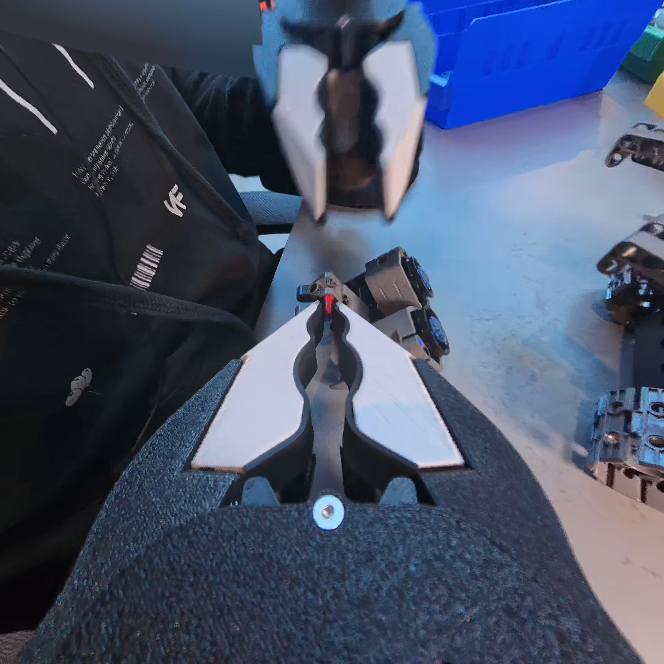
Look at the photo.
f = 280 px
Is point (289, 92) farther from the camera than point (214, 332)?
no

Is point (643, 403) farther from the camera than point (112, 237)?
no

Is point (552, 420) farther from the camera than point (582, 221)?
no

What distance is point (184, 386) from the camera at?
~0.166 m

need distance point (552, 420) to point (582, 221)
~0.206 m

